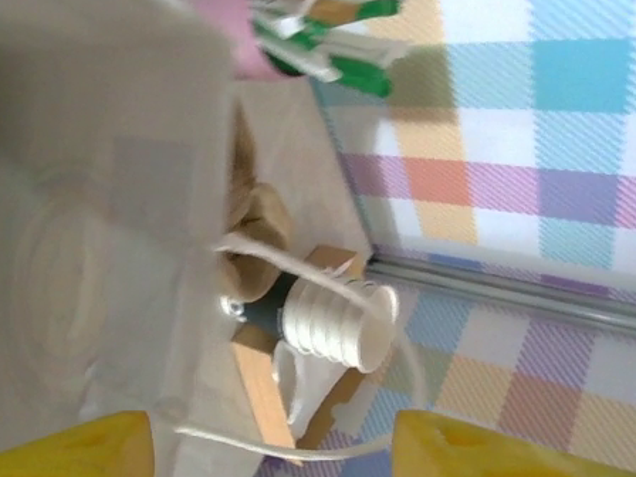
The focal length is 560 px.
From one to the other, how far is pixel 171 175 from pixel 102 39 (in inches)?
2.20

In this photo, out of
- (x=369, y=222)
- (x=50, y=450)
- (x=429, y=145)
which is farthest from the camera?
(x=369, y=222)

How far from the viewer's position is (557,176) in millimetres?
696

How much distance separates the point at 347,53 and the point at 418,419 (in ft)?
1.193

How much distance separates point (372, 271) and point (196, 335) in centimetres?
81.0

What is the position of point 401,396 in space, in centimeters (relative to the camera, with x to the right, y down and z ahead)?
(12.3, 23.7, 85.3)

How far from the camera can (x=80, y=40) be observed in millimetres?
199

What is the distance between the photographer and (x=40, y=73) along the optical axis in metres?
0.224

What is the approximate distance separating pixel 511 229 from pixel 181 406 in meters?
0.694

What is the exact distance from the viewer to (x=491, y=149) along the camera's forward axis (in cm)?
70.6

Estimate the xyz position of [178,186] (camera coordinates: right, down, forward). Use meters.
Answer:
(-0.050, -0.019, 0.196)

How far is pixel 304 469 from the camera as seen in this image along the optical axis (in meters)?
0.817

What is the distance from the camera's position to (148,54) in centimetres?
19.5

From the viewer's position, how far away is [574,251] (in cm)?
78.7

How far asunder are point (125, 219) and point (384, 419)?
0.719 meters

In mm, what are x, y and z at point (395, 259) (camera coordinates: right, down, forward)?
(131, 35, 979)

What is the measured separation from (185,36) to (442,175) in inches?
24.97

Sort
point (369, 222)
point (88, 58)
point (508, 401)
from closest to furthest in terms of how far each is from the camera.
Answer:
point (88, 58)
point (508, 401)
point (369, 222)

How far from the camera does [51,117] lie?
0.224m

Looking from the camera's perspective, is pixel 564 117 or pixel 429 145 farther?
pixel 429 145

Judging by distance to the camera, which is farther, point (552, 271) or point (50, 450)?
point (552, 271)

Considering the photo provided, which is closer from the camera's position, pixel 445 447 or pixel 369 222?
pixel 445 447

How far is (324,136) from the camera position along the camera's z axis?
2.468 ft
